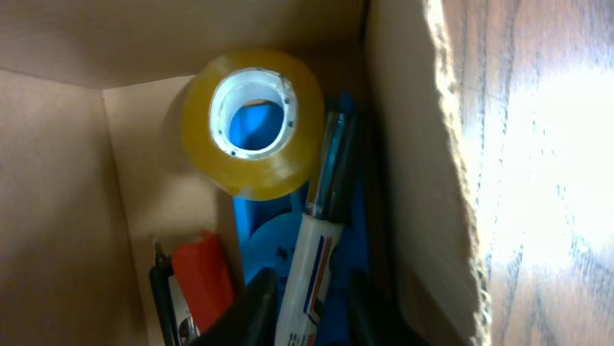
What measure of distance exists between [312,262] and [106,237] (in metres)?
0.106

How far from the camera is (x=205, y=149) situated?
11.2 centimetres

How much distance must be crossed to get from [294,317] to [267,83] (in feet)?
0.273

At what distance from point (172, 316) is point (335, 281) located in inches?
3.13

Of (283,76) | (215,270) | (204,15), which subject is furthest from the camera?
(215,270)

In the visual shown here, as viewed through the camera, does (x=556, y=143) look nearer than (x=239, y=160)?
No

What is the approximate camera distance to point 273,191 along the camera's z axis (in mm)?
113

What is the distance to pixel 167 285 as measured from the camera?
14.1 cm

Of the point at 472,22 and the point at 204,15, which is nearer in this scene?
the point at 204,15

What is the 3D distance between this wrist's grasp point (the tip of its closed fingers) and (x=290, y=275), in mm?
14

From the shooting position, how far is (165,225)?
0.156 metres

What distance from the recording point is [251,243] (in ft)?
0.408

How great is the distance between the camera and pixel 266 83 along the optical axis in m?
0.116

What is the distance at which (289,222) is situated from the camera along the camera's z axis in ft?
0.397

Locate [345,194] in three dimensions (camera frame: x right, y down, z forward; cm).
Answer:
(1.2, 0.7, 10.6)

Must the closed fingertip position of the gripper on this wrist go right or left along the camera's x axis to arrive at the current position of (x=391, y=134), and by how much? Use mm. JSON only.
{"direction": "right", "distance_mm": 25}

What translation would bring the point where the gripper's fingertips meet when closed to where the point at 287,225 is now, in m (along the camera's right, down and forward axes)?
(-0.008, -0.014, 0.026)

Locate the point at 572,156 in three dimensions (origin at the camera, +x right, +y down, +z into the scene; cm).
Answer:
(11.4, -0.8, 13.3)

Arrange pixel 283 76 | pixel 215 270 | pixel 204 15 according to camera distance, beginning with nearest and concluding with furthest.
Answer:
pixel 204 15
pixel 283 76
pixel 215 270

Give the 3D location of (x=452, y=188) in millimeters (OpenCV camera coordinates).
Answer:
(22, 2, 47)

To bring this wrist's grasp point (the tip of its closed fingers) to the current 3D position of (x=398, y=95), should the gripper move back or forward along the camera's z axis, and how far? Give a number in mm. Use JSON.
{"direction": "back", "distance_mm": 21}

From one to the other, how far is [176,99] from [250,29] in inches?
2.50

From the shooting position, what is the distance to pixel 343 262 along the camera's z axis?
4.67 inches

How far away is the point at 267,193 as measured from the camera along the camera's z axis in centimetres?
11.4

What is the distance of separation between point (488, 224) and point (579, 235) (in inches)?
1.52

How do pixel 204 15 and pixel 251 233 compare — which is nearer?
pixel 204 15

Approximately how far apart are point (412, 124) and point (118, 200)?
15.1 centimetres
